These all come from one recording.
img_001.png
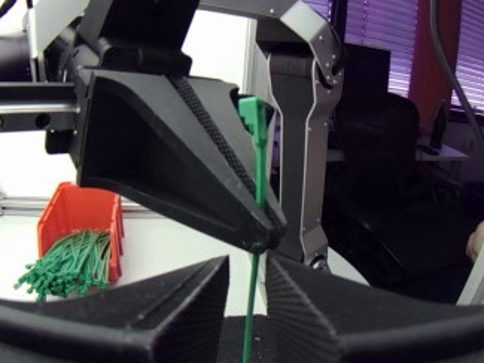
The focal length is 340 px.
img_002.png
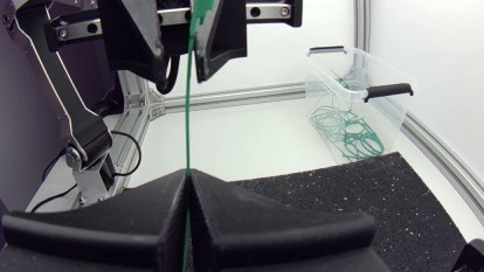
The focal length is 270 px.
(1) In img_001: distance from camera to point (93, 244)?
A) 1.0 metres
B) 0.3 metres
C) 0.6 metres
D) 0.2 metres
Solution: C
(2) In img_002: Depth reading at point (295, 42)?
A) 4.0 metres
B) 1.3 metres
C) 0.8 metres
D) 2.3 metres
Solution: C
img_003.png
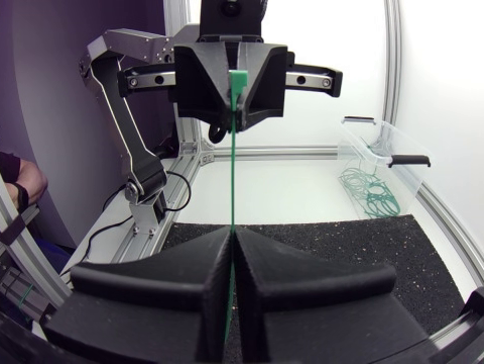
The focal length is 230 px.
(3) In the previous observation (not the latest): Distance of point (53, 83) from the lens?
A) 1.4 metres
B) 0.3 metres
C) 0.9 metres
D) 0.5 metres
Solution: B
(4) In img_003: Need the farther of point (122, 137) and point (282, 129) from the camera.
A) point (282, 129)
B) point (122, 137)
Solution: A
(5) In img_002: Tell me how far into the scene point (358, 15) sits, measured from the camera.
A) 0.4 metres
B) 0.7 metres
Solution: B
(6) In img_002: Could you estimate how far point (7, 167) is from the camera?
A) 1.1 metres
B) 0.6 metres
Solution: A
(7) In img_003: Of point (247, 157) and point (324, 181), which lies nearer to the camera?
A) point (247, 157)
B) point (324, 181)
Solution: B
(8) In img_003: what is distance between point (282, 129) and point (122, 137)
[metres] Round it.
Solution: 0.5 metres
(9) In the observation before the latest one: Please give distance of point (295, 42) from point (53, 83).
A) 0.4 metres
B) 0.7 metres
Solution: B
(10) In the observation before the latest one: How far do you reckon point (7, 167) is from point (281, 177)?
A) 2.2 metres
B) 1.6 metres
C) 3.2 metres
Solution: B
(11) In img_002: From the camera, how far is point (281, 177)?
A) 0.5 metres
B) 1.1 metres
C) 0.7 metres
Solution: A
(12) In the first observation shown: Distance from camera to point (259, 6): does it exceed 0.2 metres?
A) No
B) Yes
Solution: B
